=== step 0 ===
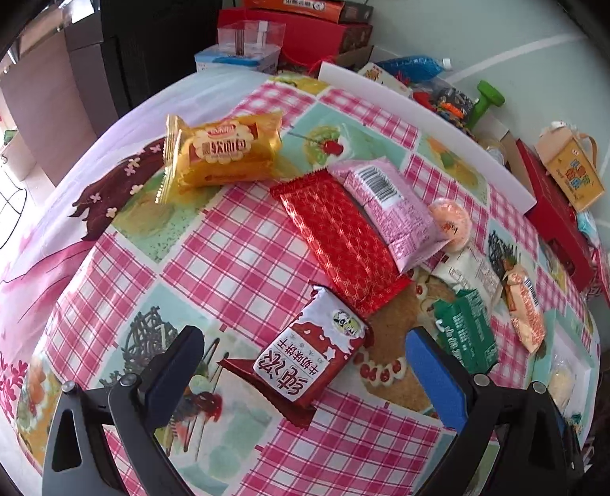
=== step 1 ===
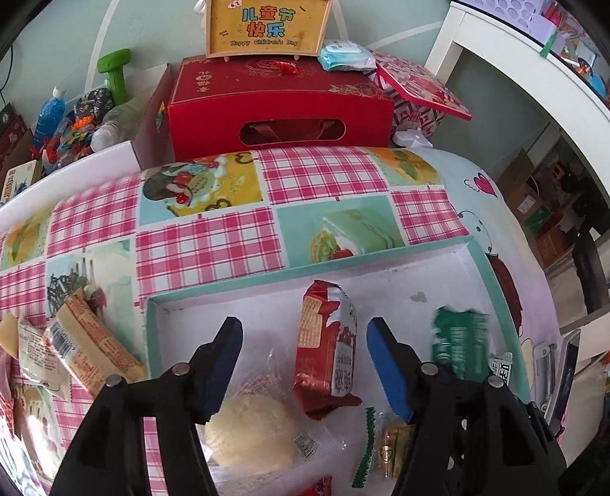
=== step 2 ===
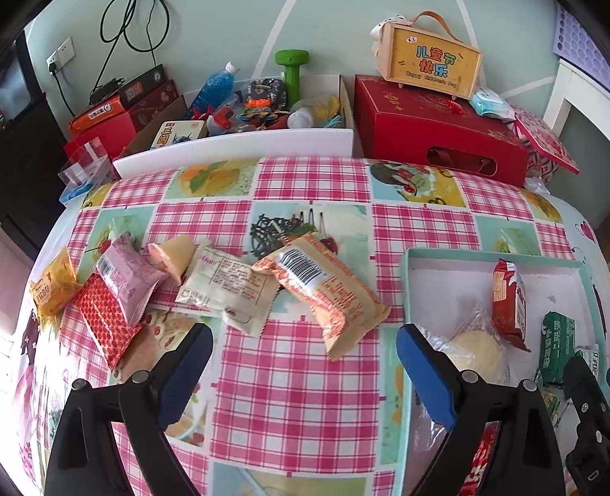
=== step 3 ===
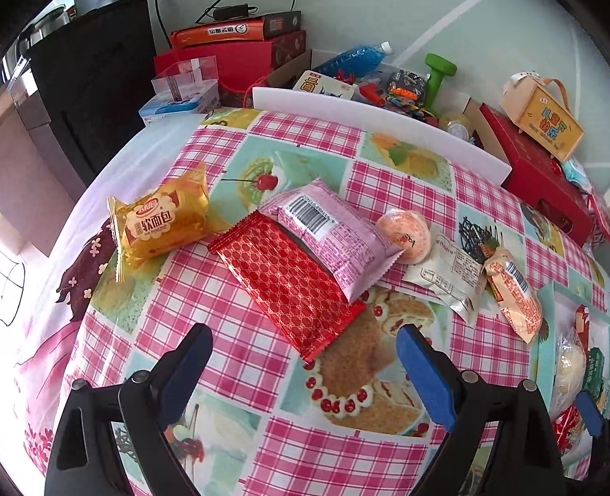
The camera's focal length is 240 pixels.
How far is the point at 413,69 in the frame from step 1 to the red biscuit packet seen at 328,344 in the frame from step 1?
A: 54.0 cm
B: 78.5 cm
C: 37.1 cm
A
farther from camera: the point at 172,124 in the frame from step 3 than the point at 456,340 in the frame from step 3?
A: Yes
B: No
A
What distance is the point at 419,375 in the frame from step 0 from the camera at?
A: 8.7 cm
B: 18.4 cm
A
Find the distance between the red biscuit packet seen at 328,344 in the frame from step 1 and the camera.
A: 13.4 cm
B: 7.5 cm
A
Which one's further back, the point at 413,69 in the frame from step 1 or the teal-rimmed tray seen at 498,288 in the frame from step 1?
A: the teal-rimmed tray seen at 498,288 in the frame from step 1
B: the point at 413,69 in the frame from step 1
B
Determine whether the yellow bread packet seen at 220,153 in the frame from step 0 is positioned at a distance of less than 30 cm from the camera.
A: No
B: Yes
B
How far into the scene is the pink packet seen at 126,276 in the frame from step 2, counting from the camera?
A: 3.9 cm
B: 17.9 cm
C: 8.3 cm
B
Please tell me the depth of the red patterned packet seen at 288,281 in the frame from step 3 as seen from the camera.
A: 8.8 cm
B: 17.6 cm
B
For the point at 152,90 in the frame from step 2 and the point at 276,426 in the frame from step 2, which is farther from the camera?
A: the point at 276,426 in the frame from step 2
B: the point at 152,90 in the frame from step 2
B
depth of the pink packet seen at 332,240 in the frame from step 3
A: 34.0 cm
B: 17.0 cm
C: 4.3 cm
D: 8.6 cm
B
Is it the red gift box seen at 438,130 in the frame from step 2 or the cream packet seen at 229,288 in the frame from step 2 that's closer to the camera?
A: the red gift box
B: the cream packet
B
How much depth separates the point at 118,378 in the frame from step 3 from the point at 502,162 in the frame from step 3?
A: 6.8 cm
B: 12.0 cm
B
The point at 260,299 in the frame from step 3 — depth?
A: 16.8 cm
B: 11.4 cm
A
